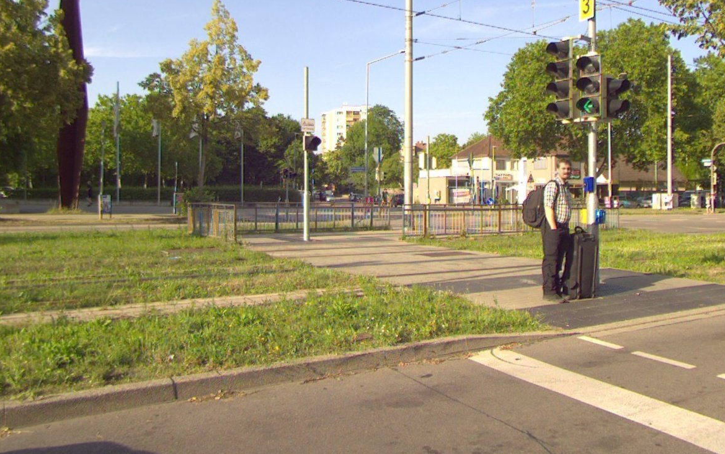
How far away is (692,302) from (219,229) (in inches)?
430

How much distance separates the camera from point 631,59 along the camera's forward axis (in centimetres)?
5155

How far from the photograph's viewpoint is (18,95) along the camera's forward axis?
25.8 m

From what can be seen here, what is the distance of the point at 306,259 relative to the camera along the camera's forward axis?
35.6 feet

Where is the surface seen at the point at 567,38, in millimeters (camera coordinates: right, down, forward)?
(2872, -2548, 8523)

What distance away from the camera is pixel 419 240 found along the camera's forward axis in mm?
15250

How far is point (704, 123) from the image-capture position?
64.1m

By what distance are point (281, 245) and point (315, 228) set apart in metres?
5.04

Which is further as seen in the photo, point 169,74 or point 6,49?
point 169,74

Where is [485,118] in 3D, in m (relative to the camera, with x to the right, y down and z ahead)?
(11.99, -10.14, 59.59)

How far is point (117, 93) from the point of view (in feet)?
200

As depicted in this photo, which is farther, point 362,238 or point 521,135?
point 521,135

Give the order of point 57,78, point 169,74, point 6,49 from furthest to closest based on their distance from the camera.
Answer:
point 169,74 > point 57,78 > point 6,49

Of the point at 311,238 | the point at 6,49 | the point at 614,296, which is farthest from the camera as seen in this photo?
the point at 6,49

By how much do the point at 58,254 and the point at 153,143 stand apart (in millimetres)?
51001

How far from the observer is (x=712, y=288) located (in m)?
5.73

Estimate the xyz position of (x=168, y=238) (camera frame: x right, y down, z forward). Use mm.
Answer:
(-4604, 256, 14343)

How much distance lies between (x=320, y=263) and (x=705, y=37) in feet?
24.9

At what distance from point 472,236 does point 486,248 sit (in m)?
3.01

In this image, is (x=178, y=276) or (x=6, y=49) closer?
(x=178, y=276)

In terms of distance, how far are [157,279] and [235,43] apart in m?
25.4

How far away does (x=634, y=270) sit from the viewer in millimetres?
9980

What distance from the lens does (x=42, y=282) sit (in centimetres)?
830
